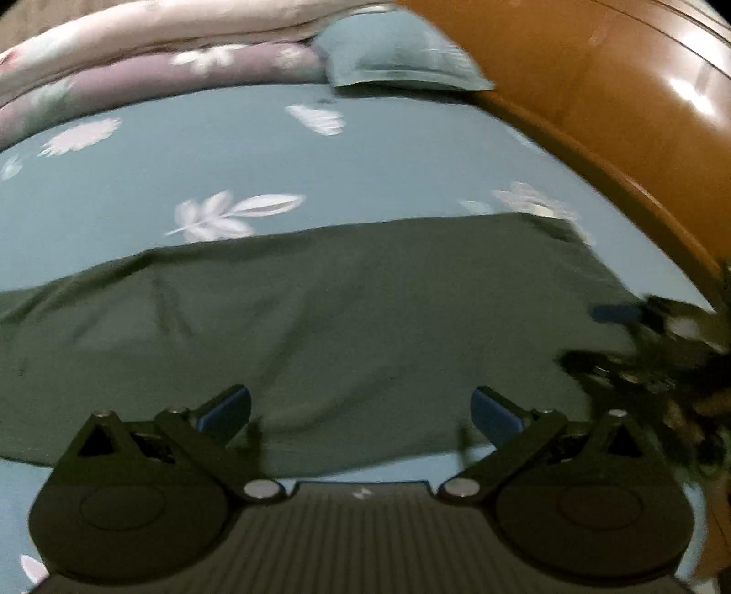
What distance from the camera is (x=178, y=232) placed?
24.1 cm

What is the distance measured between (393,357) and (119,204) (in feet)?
0.925

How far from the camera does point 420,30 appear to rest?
58.9cm

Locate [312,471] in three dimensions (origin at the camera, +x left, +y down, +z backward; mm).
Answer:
(26, 82, -157)

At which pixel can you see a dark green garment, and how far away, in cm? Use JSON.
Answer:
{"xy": [366, 311], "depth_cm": 22.6}

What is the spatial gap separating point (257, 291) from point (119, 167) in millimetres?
262

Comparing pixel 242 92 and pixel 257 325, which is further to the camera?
pixel 242 92

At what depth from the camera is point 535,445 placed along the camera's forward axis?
2.99 inches

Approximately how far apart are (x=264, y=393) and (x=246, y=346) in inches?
1.24

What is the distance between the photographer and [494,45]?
64.3 cm

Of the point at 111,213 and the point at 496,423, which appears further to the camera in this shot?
the point at 111,213

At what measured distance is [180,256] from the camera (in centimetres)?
22.1

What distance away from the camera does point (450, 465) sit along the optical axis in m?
0.173

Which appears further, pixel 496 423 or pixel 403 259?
pixel 403 259

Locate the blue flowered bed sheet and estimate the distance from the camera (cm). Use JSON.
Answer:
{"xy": [229, 156], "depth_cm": 33.0}

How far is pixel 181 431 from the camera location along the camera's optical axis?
82mm

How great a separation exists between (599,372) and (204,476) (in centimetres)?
25.0

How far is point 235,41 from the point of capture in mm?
506

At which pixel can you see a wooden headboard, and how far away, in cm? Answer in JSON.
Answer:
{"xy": [617, 101], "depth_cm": 47.1}

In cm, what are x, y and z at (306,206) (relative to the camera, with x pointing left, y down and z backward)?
(5.1, -9.1, -29.2)
